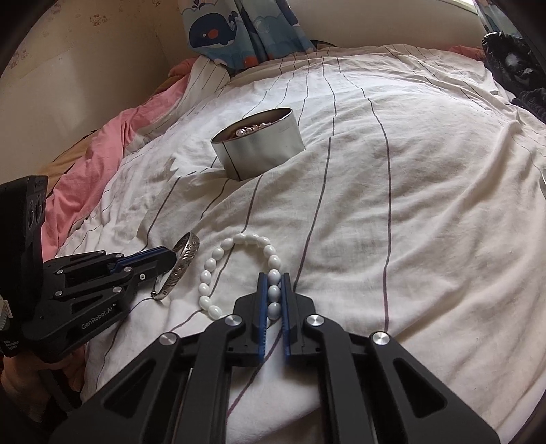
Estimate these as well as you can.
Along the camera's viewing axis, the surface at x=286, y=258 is 133 mm out.
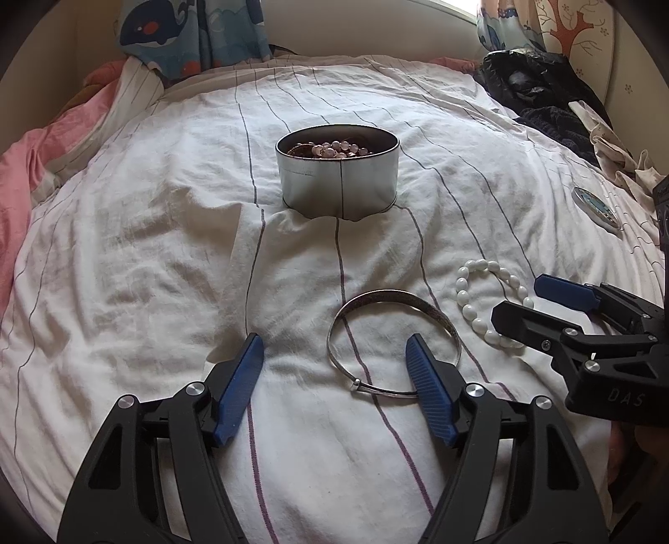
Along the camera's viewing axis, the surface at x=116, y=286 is 121 mm out.
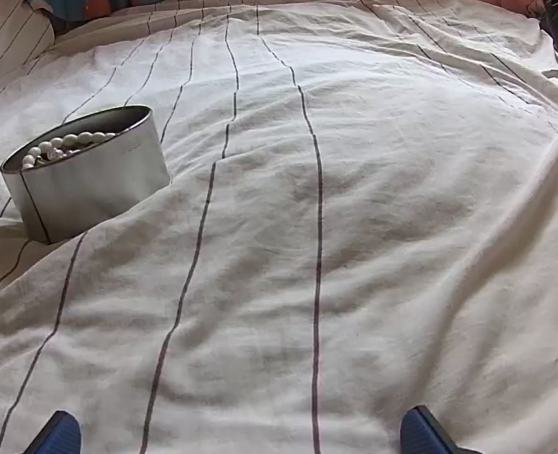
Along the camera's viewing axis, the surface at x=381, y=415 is 107 mm out.
